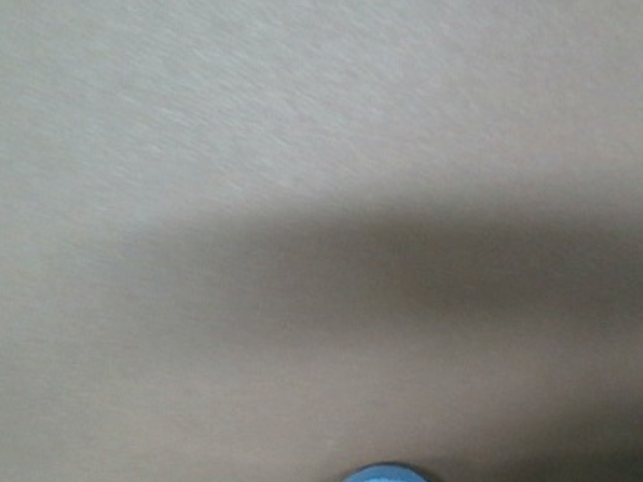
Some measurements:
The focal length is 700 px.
Estimate the distance between the camera and the point at (321,31). Measure in millimeters.

Close to 149 mm.

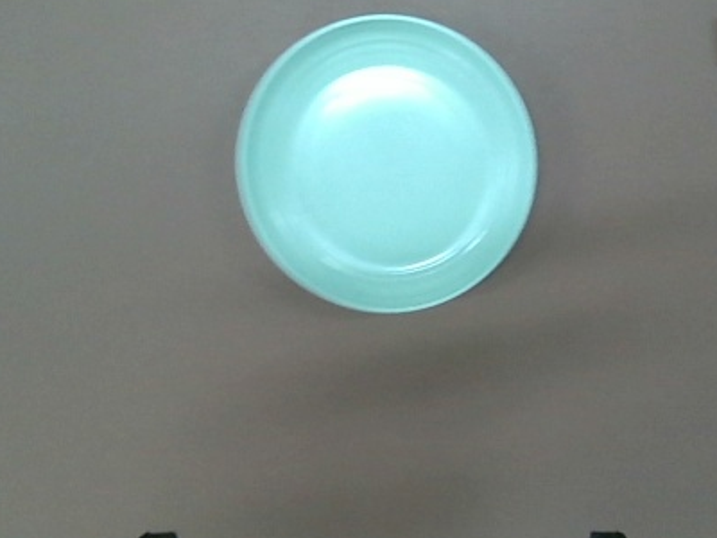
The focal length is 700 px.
Estimate the distance between the camera and the point at (644,128). Measure in millimeters.

Close to 469 mm.

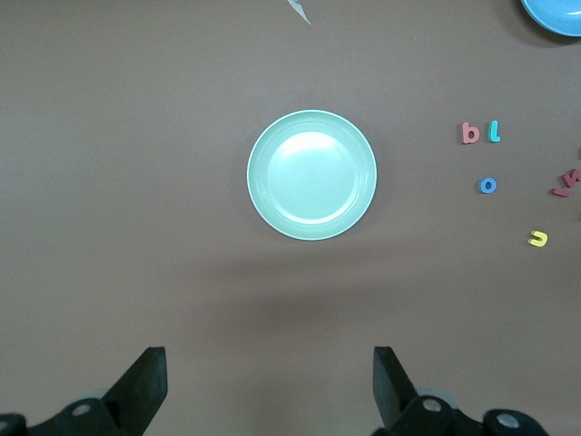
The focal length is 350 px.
Estimate the distance between the camera and the point at (280,146). Measure in millimeters.

Close to 549 mm.

